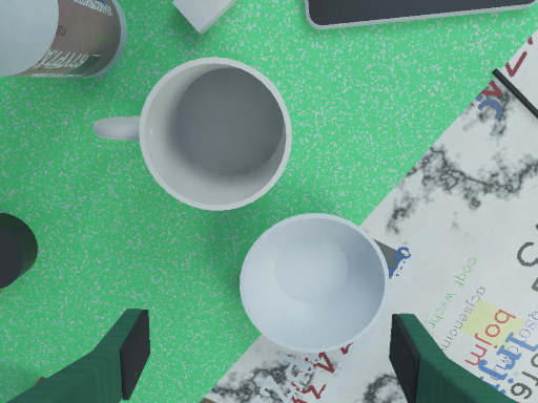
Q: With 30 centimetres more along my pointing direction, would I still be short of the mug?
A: nope
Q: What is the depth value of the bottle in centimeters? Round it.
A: 24
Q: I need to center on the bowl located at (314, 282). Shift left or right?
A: right
